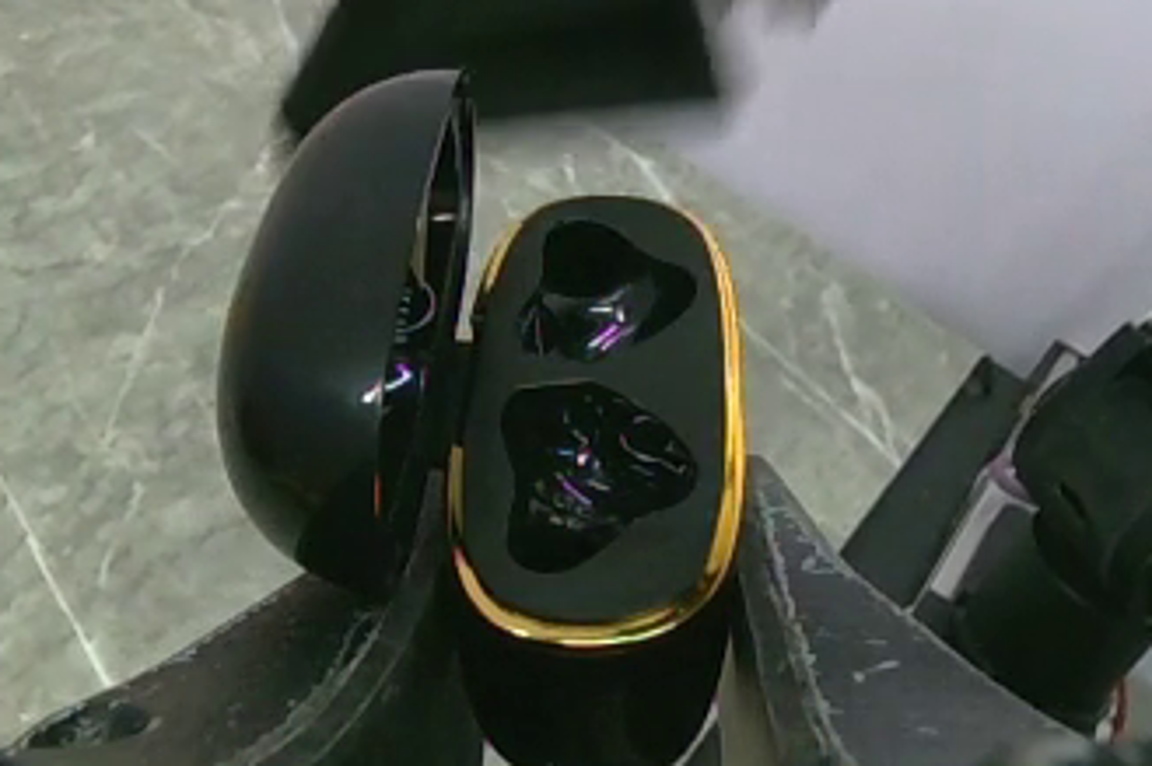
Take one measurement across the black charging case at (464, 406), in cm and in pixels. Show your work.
Physical size ≈ 4.3 cm
Edges: (243, 270), (729, 569)
Size in pixels = √((729 − 243)² + (569 − 270)²) = 571 px
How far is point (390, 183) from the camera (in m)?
0.106
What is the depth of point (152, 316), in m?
0.511
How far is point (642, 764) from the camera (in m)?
0.117
